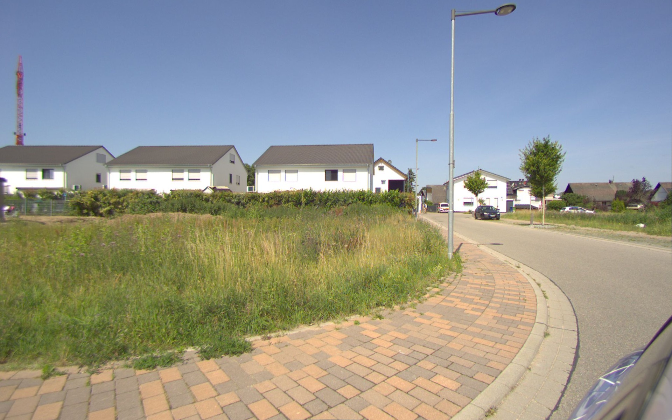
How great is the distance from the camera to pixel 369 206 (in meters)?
23.2

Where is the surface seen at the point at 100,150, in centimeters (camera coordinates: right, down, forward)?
(-3407, -788, 5135)

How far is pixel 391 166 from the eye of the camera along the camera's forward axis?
211ft

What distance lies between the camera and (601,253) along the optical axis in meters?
10.2

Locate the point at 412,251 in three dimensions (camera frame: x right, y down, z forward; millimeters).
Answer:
(1925, 1039, 8217)

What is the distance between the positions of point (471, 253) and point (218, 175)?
1554 inches

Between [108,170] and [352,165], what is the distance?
31072 millimetres

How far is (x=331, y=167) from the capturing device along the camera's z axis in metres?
40.9

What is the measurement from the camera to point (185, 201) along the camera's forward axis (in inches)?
1125

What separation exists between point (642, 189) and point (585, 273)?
98130mm

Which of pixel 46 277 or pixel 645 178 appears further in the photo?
pixel 645 178

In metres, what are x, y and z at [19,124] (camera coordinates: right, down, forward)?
(-57.77, -14.48, 64.37)

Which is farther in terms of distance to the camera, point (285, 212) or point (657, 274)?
point (285, 212)

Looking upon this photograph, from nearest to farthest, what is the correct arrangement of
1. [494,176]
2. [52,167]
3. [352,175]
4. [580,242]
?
1. [580,242]
2. [352,175]
3. [52,167]
4. [494,176]

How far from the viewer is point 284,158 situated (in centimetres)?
4275

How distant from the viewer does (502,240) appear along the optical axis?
14.1 metres

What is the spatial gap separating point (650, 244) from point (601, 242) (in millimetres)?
1404

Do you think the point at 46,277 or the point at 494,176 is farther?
the point at 494,176

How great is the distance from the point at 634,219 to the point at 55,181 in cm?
5940

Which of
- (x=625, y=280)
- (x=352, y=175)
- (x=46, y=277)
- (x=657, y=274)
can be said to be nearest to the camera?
(x=46, y=277)

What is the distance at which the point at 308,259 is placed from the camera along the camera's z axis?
7.92 meters

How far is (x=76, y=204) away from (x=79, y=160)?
20640 millimetres

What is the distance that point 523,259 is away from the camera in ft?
31.4
